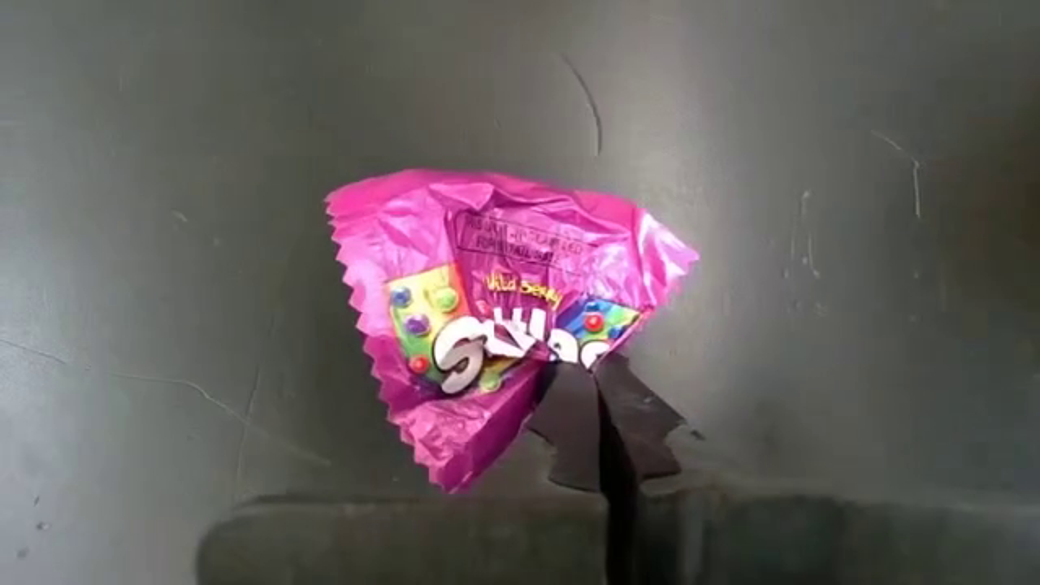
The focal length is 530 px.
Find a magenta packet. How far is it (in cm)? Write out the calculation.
Pixel: (511, 270)
Opposite edges: (387, 176), (556, 358)
Apparent size = √((556 − 387)² + (358 − 176)²) = 248 px
True size ≈ 4.7 cm
Distance = focal length × true size / apparent size = 530 × 4.7 / 248 = 10.0 cm
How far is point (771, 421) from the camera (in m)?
0.113
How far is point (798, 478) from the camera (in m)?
0.113
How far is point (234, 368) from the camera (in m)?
0.114
